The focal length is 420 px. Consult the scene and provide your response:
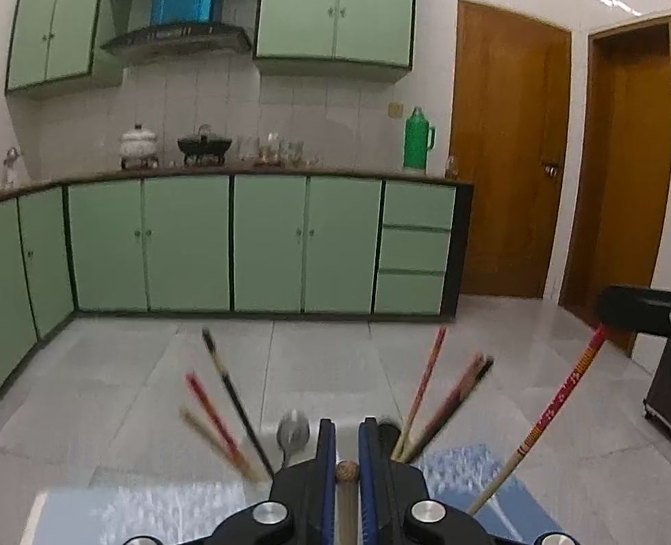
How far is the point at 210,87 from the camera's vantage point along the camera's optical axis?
2.274 m

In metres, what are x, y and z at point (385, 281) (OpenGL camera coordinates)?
(0.257, -0.046, -2.138)

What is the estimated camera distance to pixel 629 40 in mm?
1849

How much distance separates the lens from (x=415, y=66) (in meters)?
2.326

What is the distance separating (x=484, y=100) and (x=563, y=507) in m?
2.323

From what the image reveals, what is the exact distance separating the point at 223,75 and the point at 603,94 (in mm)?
2458

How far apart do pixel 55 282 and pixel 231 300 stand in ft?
3.133

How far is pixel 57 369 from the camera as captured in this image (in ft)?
4.941

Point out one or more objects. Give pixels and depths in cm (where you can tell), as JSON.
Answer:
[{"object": "spoon", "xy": [293, 432], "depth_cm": 34.1}, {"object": "plain wooden chopstick", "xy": [348, 541]}]

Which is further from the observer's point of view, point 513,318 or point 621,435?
point 513,318

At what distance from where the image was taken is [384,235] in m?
2.068

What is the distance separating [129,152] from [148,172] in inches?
10.74

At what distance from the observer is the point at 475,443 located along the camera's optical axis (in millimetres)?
1256

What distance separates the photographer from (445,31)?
226.3 centimetres

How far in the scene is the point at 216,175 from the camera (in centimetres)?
192.0

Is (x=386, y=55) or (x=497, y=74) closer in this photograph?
(x=386, y=55)

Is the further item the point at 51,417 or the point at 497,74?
the point at 497,74

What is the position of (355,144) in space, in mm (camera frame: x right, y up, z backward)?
(118, 771, -2447)
